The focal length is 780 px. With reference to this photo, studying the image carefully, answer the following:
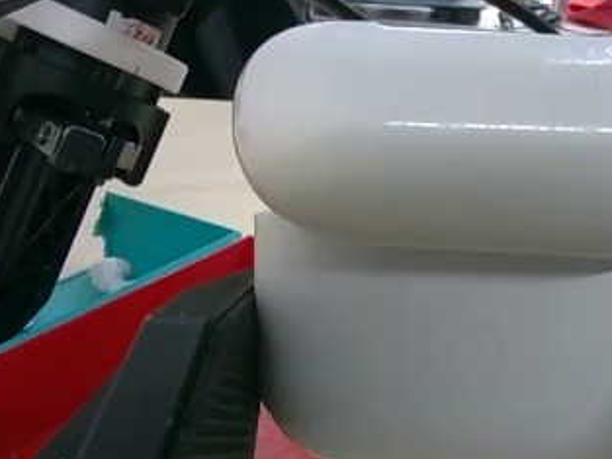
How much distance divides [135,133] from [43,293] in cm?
6.1

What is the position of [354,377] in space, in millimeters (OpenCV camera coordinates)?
(6, 17, 87)

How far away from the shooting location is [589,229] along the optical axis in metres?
0.071

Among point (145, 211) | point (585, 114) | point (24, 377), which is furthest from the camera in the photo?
point (145, 211)

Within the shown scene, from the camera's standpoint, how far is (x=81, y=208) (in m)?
0.261

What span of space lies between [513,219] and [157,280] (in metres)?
0.191

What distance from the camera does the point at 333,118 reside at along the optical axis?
7.4 centimetres

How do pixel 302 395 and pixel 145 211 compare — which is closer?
pixel 302 395

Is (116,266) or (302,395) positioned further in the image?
(116,266)

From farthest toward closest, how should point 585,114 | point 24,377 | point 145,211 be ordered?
point 145,211
point 24,377
point 585,114

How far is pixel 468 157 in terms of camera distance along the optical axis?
71 millimetres

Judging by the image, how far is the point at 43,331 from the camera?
228mm

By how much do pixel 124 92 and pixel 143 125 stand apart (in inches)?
0.53

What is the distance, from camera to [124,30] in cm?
24.8

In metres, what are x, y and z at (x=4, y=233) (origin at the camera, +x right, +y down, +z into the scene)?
(-0.091, 0.001, 0.248)

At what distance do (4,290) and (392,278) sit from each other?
20.2 cm

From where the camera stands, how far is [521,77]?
0.238ft

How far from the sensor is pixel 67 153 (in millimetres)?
238

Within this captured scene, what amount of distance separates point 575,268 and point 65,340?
0.606 feet

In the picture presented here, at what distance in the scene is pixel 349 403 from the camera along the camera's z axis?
0.290 feet

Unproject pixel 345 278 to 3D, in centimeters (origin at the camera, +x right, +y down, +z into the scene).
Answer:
(0.4, 0.5, 8.4)

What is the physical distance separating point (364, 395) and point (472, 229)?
2.5cm

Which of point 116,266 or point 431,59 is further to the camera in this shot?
point 116,266
